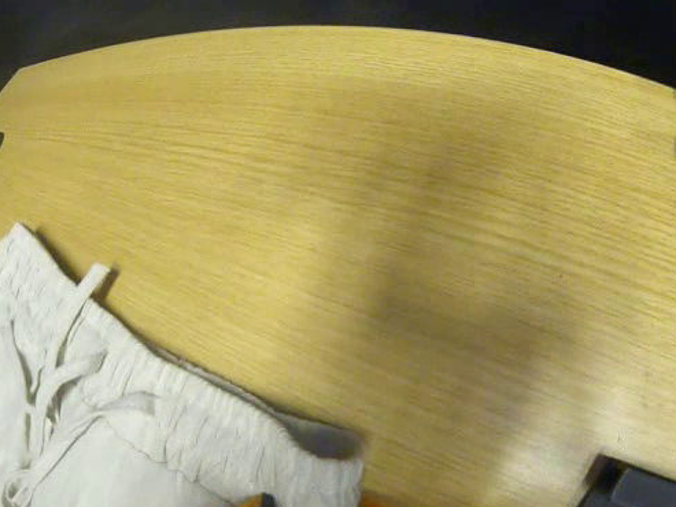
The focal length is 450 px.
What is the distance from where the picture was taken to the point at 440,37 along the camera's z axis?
20.1 cm

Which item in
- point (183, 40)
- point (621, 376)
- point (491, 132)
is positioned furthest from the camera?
point (183, 40)

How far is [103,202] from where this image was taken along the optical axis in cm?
22.3

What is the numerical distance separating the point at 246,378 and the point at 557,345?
112mm

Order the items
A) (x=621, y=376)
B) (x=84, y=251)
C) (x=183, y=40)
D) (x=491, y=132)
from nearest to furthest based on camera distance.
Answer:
(x=621, y=376) → (x=491, y=132) → (x=84, y=251) → (x=183, y=40)

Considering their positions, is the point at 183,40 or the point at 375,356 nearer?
the point at 375,356

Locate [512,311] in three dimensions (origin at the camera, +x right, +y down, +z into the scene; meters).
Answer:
(0.059, 0.020, 0.138)

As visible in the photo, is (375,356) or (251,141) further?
(251,141)

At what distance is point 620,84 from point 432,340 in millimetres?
164

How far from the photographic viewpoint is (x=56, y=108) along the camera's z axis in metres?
0.30

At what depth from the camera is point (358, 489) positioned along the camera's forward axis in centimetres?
11.5

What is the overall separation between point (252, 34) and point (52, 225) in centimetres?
18.7

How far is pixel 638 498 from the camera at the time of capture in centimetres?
8.9

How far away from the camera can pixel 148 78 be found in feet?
0.88

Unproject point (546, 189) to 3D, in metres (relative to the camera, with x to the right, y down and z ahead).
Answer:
(0.079, -0.030, 0.152)

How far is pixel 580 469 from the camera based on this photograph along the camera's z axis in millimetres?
110

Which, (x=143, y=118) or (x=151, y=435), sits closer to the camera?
(x=151, y=435)

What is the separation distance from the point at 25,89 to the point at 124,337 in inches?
16.12

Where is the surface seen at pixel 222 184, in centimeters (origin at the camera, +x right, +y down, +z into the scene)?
(-5.3, -3.8, 19.8)

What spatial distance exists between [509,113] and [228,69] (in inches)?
6.42

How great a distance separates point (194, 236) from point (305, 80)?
4.25 inches

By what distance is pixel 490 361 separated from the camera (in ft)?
0.44

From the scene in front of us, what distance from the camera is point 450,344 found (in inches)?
5.50
